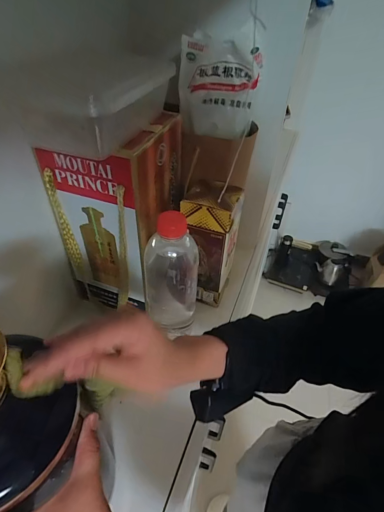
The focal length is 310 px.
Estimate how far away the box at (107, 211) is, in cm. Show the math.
Edges: (143, 130), (143, 307)
Physical span ≈ 29.0 cm
Span in the image = 307 − 130 = 177 px
Distance from the camera = focal length × physical span / span in the image = 310 × 29.0 / 177 = 50.8 cm
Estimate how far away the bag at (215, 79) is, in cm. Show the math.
Edges: (219, 39), (219, 138)
Physical span ≈ 15.0 cm
Span in the image = 138 − 39 = 99 px
Distance from the camera = focal length × physical span / span in the image = 310 × 15.0 / 99 = 47.0 cm
